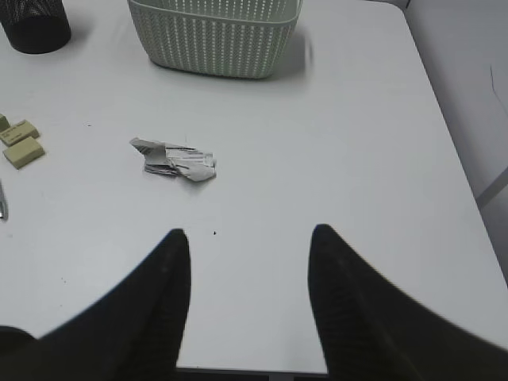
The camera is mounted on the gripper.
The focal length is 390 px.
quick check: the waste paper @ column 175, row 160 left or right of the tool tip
Horizontally, the waste paper @ column 175, row 160 is offset from the gripper to the left.
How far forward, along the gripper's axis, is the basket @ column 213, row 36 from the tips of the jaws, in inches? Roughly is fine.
Moving straight along its axis, the tool tip reaches the level of the basket @ column 213, row 36 after 15 inches.
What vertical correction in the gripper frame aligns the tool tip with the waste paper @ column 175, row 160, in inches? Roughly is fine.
The TCP, moving up or down in the tool frame to center on the waste paper @ column 175, row 160, needs to go 3 inches down.
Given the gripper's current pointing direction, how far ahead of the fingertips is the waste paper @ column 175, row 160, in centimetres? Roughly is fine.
In the pointing direction, the distance still to close between the jaws and the waste paper @ column 175, row 160 is 27 centimetres.
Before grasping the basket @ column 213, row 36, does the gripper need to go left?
yes
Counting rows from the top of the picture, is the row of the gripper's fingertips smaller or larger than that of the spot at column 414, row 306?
The row number is smaller for the gripper's fingertips.
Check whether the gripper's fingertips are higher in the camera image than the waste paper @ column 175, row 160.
No.
